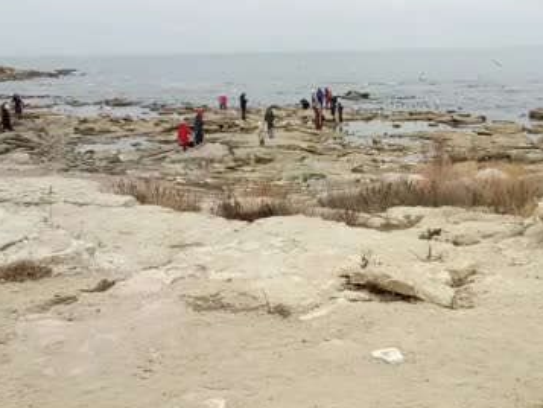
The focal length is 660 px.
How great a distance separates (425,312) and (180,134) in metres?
18.1

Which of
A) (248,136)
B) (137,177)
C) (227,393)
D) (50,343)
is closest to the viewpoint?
(227,393)

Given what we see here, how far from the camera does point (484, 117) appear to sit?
35.8 meters

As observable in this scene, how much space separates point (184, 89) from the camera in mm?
73878

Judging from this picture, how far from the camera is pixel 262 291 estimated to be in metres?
6.26

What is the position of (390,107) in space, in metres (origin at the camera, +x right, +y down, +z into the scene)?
(8.36, -6.81, 45.77)

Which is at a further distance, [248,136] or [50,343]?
[248,136]

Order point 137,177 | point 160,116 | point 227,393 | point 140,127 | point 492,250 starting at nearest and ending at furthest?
1. point 227,393
2. point 492,250
3. point 137,177
4. point 140,127
5. point 160,116

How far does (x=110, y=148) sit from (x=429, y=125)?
53.6ft

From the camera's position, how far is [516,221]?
27.4ft

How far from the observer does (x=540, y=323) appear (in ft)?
17.3

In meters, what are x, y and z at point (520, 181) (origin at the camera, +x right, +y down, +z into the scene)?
(4.36, -0.39, 11.18)

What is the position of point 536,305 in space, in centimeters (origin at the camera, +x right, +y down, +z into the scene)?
(234, 90, 565)

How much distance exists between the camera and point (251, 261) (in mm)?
7129

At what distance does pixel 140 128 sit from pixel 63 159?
894 cm

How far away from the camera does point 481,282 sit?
6.30 metres

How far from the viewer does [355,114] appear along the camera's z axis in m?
37.9

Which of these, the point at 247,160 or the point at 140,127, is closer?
the point at 247,160

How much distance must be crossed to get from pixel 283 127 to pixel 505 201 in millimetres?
20123

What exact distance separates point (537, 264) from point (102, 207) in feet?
20.2

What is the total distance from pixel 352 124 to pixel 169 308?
95.4ft

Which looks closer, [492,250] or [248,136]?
[492,250]

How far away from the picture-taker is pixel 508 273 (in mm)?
6452
